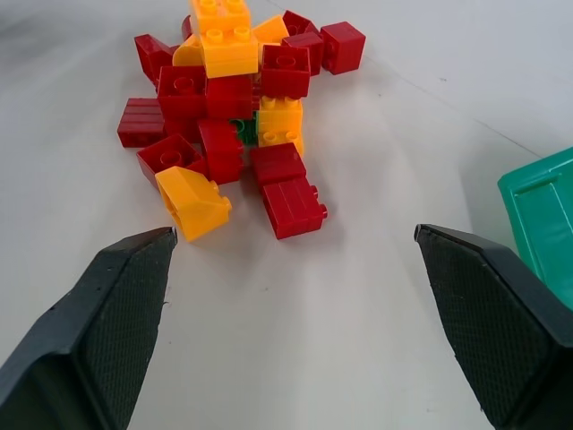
Question: Give an estimate of the distance between the surface at <243, 109> and the surface at <437, 258>. [cm] Reply in plain English.
Answer: Straight line: 14.0 cm.

Question: Is the surface at <437, 258> out past 4 cm from the camera?
Answer: yep

Question: When you look at this photo, can you tell me which of the two, the surface at <256, 64> or the surface at <534, 262>, is positioned farther away from the camera that took it? Reply in plain English.
Answer: The surface at <256, 64> is farther.

Question: Compared with the surface at <335, 410>, is the surface at <78, 72> farther from the camera?
Answer: yep

